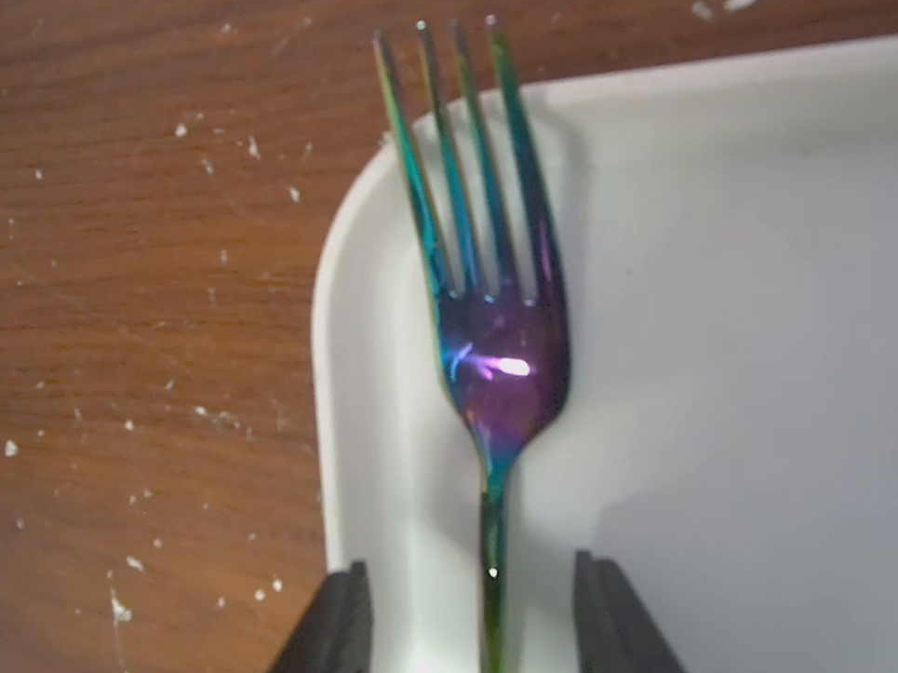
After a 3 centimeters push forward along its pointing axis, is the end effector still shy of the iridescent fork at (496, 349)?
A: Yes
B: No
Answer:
B
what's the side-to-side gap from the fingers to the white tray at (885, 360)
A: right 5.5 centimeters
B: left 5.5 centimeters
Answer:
A
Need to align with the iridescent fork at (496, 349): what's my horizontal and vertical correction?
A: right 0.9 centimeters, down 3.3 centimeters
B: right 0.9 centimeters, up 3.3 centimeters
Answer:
B
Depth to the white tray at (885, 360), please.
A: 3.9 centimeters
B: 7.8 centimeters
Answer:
B
